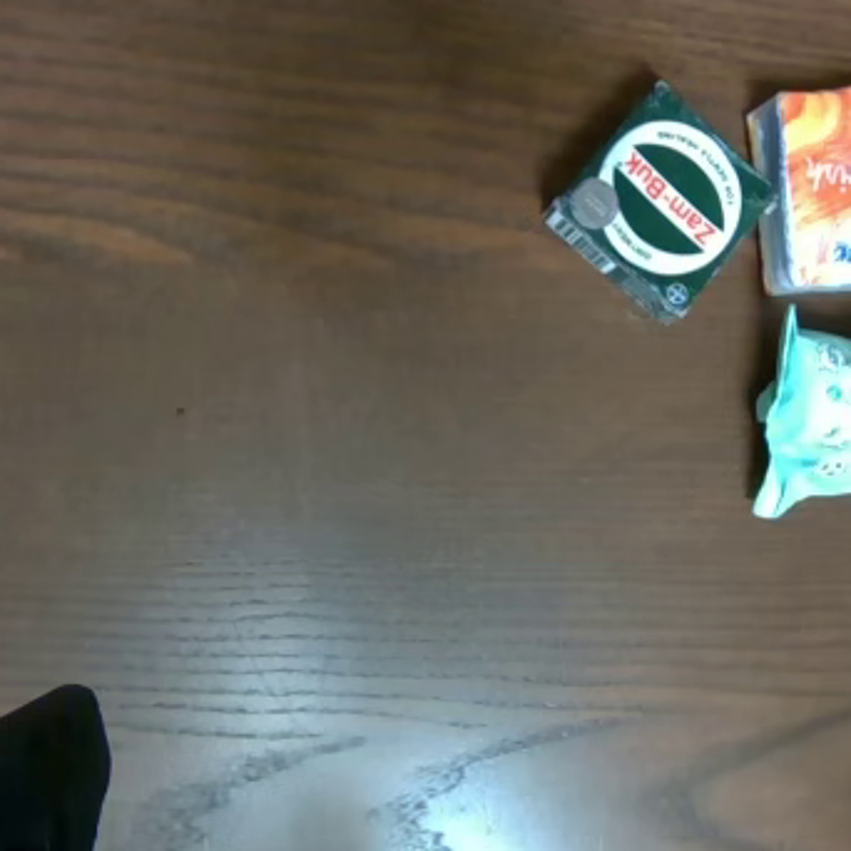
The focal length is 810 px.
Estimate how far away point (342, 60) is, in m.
0.30
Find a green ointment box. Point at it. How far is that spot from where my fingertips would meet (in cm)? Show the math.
Where the fingertips would meet: at (480, 735), depth: about 9.5 cm
Green ointment box: at (668, 200), depth: about 29.5 cm
Forward = object depth - fingertip depth = 29.5 - 9.5 = 20.0 cm
Right of the fingertips: about 6.6 cm
Down from the fingertips: about -12.5 cm
Straight-line distance = sqrt(forward^2 + right^2 + down^2) = sqrt(20.0^2 + 6.6^2 + (-12.5)^2) = 24.5 cm
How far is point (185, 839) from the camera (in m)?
0.31
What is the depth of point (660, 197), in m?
0.29
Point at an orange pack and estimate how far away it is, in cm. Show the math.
Location: (822, 135)
Edge pixels: (821, 94), (842, 287)
Apparent size = sqrt((842 - 821)^2 + (287 - 94)^2) = 194 px
Actual size: about 7.2 cm
Distance = focal length * actual size / apparent size = 810 * 7.2 / 194 = 30.1 cm
